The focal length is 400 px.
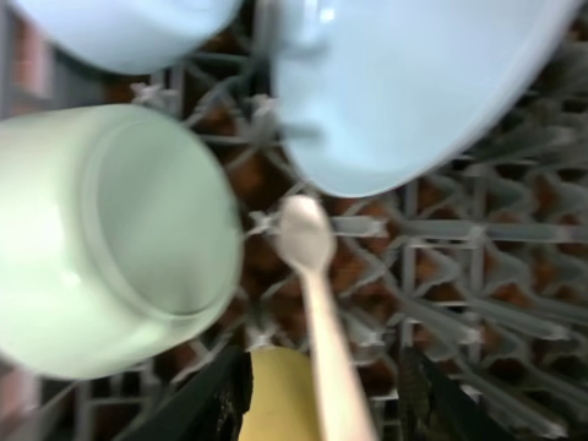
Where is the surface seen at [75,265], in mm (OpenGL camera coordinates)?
(-68, -14, -128)

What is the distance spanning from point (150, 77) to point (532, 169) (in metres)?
0.270

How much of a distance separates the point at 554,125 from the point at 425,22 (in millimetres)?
178

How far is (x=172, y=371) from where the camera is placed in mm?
253

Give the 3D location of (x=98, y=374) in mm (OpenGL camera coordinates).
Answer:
(-75, -59, -158)

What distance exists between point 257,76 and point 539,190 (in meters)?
0.219

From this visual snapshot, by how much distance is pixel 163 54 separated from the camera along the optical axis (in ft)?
0.619

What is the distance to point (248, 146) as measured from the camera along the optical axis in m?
0.257

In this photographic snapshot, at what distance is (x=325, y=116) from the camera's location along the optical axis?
208 mm

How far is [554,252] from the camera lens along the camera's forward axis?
28.6cm

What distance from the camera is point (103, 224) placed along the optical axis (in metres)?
0.134

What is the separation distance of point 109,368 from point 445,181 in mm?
228

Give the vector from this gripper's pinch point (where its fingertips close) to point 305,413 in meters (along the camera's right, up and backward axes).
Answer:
(-0.001, -0.057, -0.094)

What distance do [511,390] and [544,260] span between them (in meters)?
0.099

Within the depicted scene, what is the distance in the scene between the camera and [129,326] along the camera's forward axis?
5.52 inches

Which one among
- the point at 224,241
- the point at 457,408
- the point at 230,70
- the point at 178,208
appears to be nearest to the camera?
the point at 457,408

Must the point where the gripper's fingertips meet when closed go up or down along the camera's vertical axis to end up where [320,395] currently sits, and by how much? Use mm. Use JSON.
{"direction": "down", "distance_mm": 50}

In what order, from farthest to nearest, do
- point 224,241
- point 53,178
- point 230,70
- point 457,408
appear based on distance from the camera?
point 230,70
point 224,241
point 53,178
point 457,408

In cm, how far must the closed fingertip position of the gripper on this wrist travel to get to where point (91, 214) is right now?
8.8

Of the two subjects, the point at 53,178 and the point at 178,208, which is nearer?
the point at 53,178

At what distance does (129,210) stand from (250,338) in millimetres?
145

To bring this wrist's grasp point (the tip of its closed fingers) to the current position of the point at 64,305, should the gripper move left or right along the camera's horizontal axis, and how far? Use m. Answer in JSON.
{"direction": "left", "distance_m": 0.079}

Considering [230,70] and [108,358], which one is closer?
[108,358]

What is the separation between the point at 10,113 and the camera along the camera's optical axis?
0.166 meters

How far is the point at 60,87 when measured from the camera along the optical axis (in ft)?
0.655

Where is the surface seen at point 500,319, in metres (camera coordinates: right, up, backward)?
(0.146, -0.070, -0.270)
